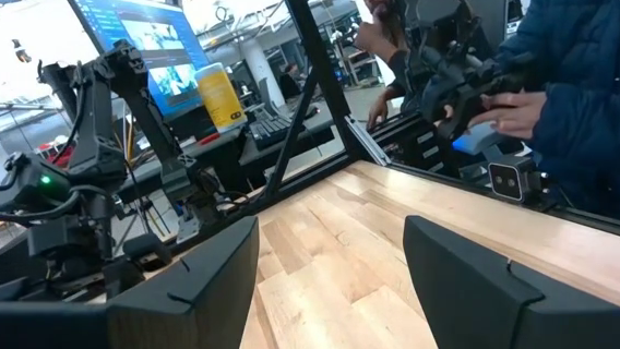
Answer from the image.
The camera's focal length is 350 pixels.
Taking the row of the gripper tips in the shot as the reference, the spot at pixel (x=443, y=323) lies below it.
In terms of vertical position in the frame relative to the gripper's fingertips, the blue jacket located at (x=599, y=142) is further up.
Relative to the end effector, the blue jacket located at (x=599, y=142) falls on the right.
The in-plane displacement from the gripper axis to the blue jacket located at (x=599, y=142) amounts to 31.7 cm to the right and 5.0 cm down.
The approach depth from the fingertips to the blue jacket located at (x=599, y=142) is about 27.5 cm.
